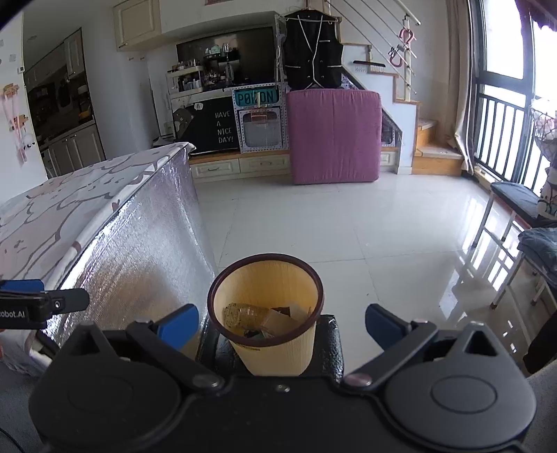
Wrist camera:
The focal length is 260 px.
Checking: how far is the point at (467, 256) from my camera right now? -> The point at (467, 256) sits about 128 cm away.
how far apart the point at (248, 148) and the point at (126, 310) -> Straight line: 197 cm.
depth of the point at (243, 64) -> I'd estimate 201 cm.
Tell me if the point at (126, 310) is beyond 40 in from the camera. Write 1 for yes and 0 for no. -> 0
